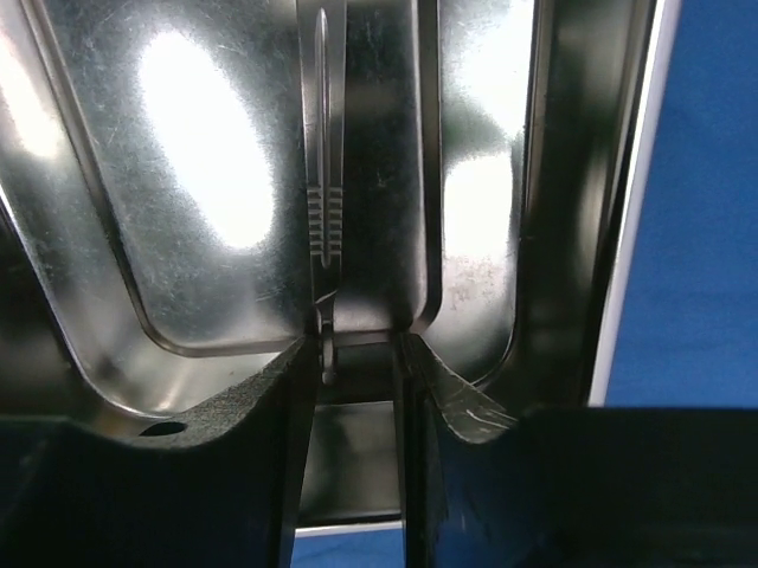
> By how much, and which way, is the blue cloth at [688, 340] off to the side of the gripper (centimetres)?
11.2 to the right
